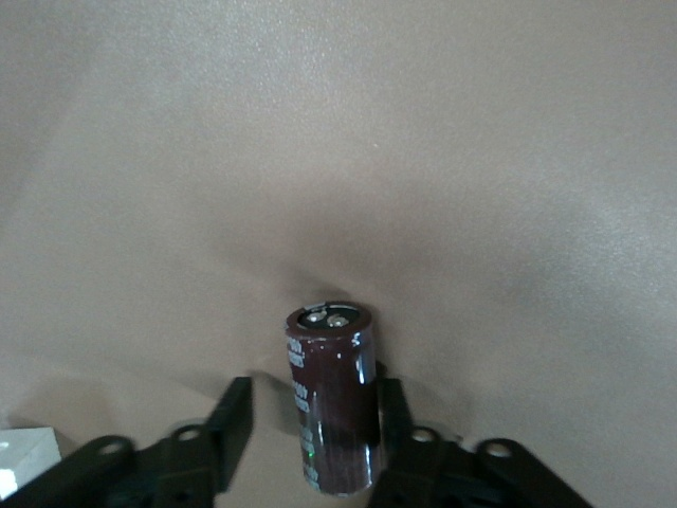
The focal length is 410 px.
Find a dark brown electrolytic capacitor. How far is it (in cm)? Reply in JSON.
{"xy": [330, 341], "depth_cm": 12.6}
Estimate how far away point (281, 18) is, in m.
0.129
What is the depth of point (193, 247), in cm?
14.9
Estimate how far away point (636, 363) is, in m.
0.154
